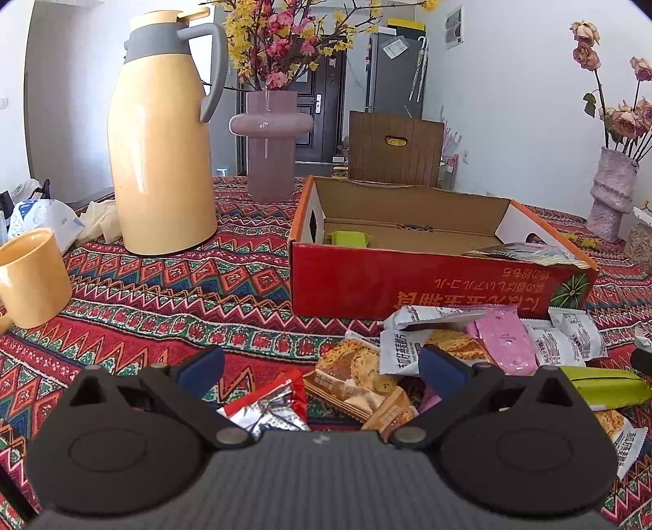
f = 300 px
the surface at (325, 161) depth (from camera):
175.8 inches
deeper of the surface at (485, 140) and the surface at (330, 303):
the surface at (485, 140)
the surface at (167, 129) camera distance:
11.0 inches
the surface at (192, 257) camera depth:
13.7 inches
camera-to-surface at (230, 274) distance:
12.4 inches
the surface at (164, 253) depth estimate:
13.5 inches
